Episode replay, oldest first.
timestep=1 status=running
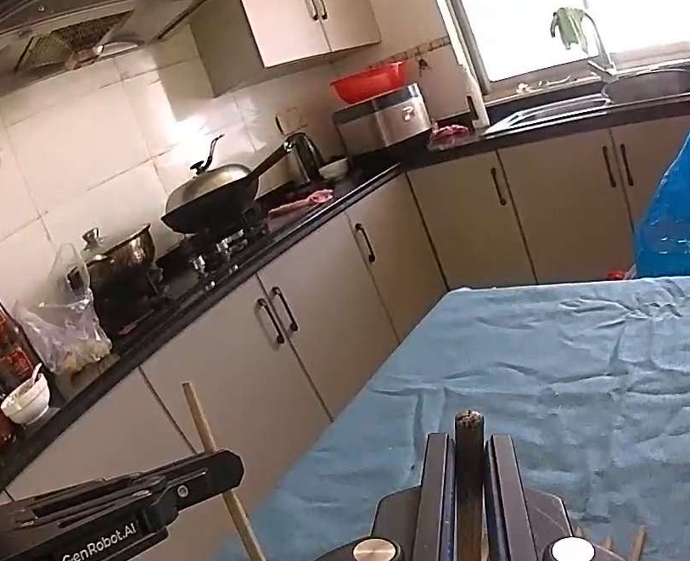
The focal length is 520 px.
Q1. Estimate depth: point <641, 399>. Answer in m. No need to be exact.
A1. 0.4m

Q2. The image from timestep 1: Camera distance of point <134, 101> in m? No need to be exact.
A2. 1.6m

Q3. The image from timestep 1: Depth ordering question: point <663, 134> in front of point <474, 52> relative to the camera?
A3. yes

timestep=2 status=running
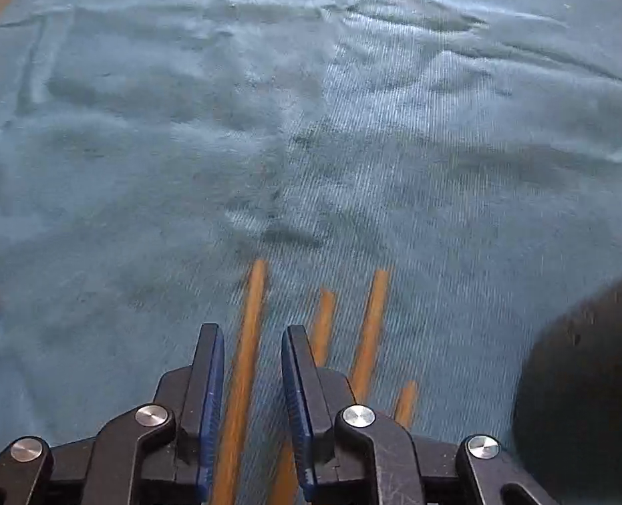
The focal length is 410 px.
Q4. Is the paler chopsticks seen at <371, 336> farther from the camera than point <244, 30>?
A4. no

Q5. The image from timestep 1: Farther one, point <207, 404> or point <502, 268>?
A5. point <502, 268>

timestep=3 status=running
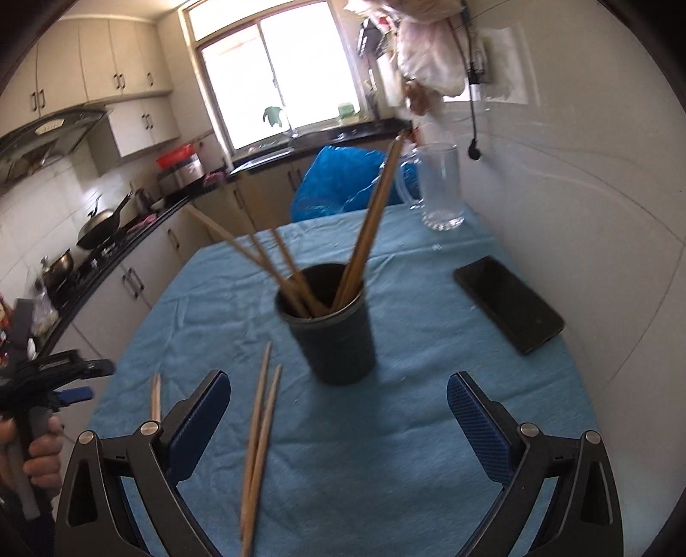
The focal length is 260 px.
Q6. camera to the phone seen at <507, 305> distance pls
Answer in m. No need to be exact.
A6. 0.3m

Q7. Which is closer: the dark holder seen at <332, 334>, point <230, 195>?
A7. the dark holder seen at <332, 334>

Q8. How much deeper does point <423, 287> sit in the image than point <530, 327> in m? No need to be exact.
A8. 0.1m

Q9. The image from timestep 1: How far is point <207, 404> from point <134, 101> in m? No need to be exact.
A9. 1.1m

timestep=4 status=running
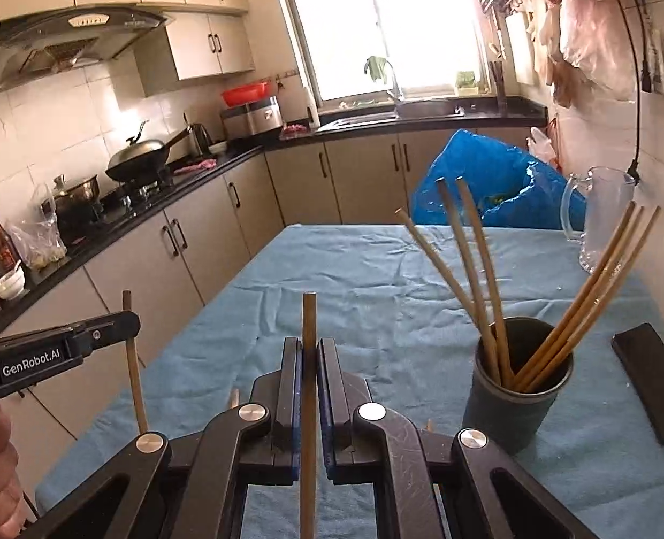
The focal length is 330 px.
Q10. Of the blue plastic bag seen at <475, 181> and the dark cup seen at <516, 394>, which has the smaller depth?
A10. the dark cup

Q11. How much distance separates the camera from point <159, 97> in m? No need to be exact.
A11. 1.5m

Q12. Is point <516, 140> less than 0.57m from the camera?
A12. no

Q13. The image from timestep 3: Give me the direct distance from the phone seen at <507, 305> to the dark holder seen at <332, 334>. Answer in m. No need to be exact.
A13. 0.2m

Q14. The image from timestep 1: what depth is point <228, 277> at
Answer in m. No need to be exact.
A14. 1.2m

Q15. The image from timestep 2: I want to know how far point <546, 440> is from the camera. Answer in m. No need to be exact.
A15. 0.1m

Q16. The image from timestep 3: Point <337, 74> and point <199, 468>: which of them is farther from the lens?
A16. point <337, 74>

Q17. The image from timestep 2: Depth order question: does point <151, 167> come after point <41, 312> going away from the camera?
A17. yes

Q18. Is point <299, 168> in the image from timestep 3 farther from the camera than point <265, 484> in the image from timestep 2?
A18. yes

